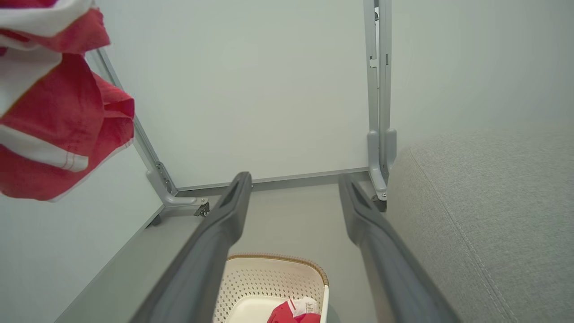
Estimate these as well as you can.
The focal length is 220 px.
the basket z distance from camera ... 0.525 meters.
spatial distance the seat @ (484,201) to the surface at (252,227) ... 0.731 meters.
